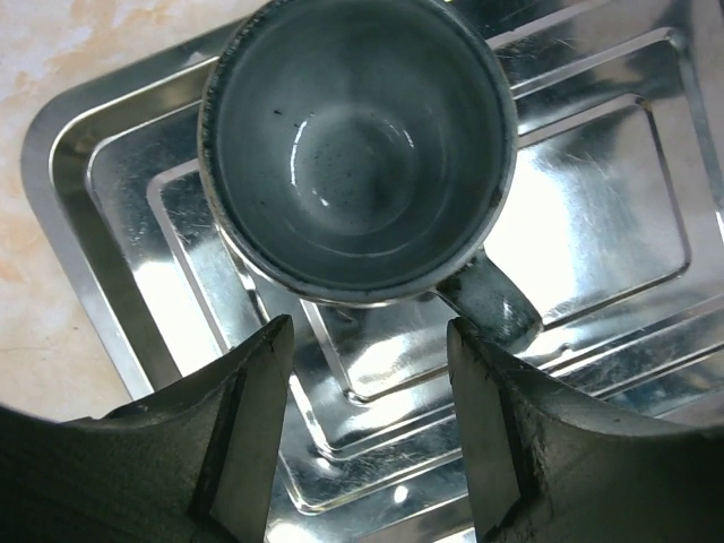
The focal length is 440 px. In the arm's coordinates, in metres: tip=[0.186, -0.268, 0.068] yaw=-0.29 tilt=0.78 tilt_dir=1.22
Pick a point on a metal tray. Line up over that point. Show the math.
Metal tray: pixel (606, 234)
Going straight down, the gripper lands at: (365, 303)
Offset right in the picture ~ 0.112 m
Offset up in the picture ~ 0.031 m
Picture right, in the arm's axes = (cos(yaw), sin(yaw)) = (cos(-0.29), sin(-0.29)) = (0.958, -0.286)
Picture up, in the arm's axes = (-sin(yaw), cos(yaw)) = (0.286, 0.958)
Move = offset right * picture right + offset up * picture up = 0.112 * (0.958, -0.286) + 0.031 * (0.286, 0.958) = (0.116, -0.002) m
New position = tip + move = (0.186, -0.268) + (0.116, -0.002) = (0.302, -0.270) m
Distance to move = sqrt(0.116**2 + (-0.002)**2) = 0.116 m
Lined up to begin with (within 0.02 m)? 0.116 >= 0.02, so no
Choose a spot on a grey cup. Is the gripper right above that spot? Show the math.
Grey cup: pixel (358, 141)
Going straight down, the gripper lands at: (365, 303)
Offset right in the picture ~ -0.004 m
Offset up in the picture ~ 0.068 m
Picture right, in the arm's axes = (cos(yaw), sin(yaw)) = (cos(-0.29), sin(-0.29)) = (0.958, -0.286)
Picture up, in the arm's axes = (-sin(yaw), cos(yaw)) = (0.286, 0.958)
Move = offset right * picture right + offset up * picture up = -0.004 * (0.958, -0.286) + 0.068 * (0.286, 0.958) = (0.016, 0.066) m
New position = tip + move = (0.186, -0.268) + (0.016, 0.066) = (0.202, -0.202) m
Distance to move = sqrt(0.016**2 + 0.066**2) = 0.068 m
Lined up (within 0.02 m)? 0.068 >= 0.02, so no
